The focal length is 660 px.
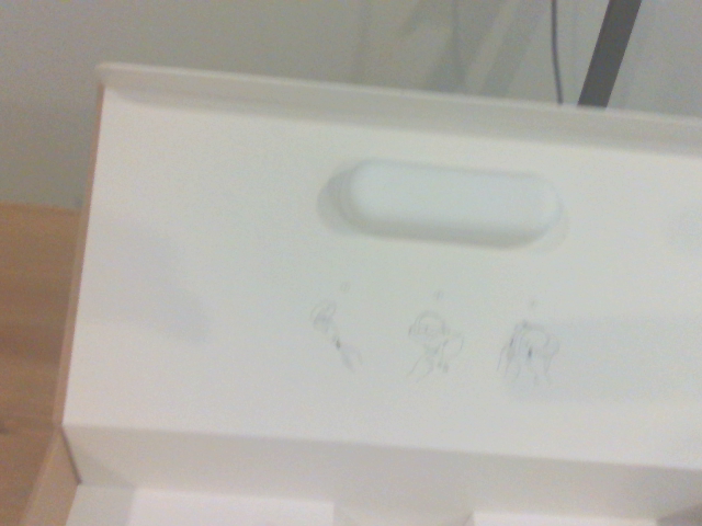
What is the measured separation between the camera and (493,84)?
0.857 meters

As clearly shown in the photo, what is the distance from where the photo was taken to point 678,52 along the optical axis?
0.822m

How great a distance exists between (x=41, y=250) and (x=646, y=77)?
0.732 m

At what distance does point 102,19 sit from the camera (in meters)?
0.783

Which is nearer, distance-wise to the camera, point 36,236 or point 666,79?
point 36,236

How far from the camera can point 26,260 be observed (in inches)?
22.20

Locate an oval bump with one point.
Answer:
(444, 204)

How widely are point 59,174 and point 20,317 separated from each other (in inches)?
18.45

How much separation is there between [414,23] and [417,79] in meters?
0.073

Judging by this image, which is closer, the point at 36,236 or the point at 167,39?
the point at 36,236

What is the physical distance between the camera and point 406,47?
0.826m

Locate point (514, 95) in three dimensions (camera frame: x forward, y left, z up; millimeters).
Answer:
(867, -217, 228)

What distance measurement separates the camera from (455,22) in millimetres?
805

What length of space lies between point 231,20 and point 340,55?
0.451 feet

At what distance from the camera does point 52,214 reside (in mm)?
602

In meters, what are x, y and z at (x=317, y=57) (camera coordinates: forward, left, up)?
(0.837, 0.038, 0.269)

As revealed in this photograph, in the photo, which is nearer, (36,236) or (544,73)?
(36,236)

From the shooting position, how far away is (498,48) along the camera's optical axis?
82.5 cm
